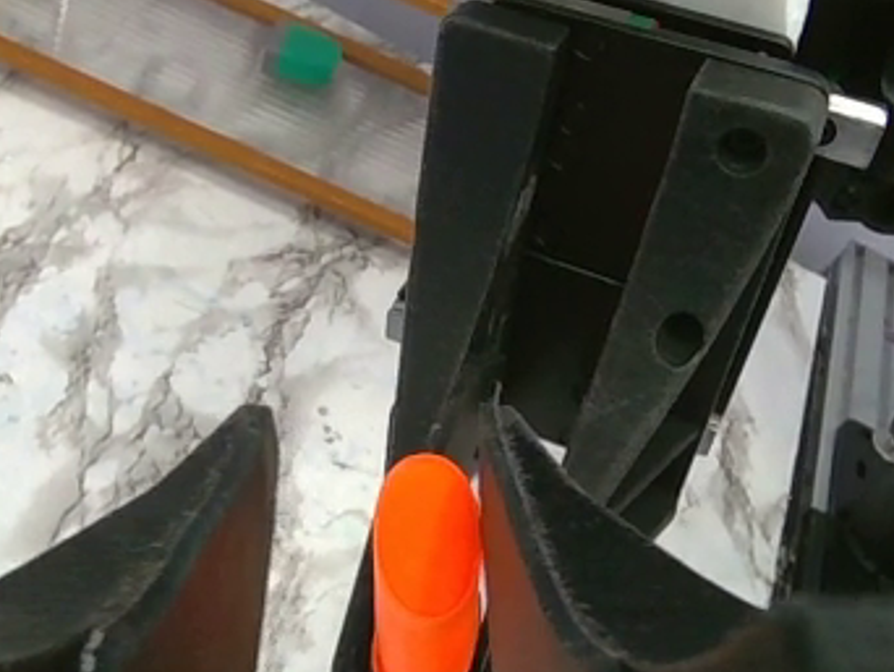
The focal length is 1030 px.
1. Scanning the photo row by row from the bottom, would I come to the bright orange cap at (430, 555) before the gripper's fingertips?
Yes.
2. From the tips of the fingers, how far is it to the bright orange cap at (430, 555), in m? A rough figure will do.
About 0.02 m.
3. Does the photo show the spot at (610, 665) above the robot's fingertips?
No.
